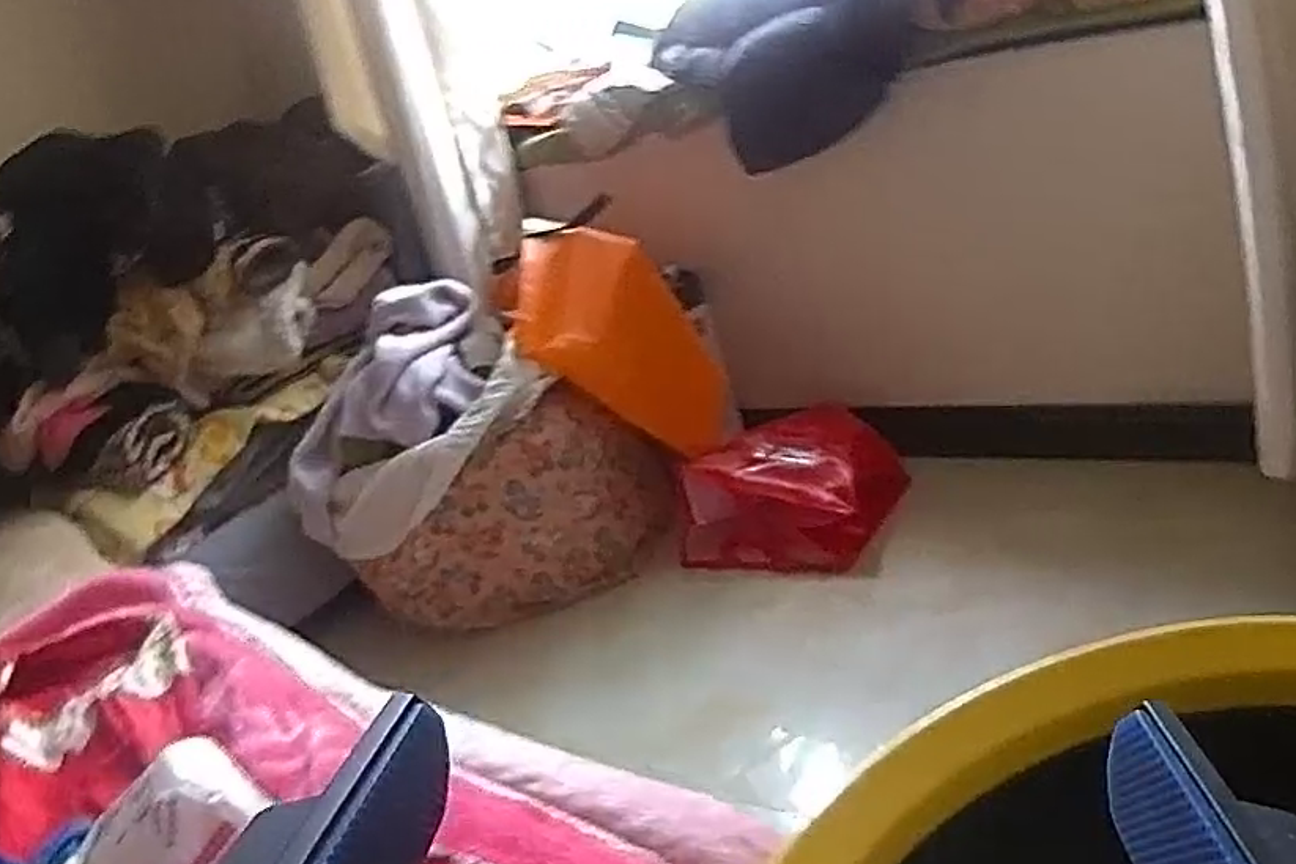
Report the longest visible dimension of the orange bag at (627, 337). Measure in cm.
41.6 centimeters
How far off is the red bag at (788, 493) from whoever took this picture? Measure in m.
1.461 meters
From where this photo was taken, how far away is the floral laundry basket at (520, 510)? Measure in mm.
1458 millimeters
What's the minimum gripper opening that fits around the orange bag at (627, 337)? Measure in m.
0.240 meters
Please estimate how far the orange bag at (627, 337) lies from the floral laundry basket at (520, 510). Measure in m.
0.319 meters
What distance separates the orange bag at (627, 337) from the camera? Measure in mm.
1509 millimeters
